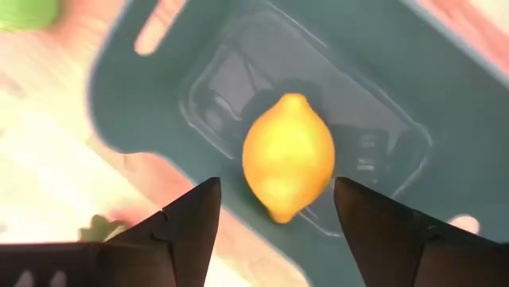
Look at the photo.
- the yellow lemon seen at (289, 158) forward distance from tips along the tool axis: 1.2 centimeters
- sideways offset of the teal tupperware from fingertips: 6.9 centimeters to the right
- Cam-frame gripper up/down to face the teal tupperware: up
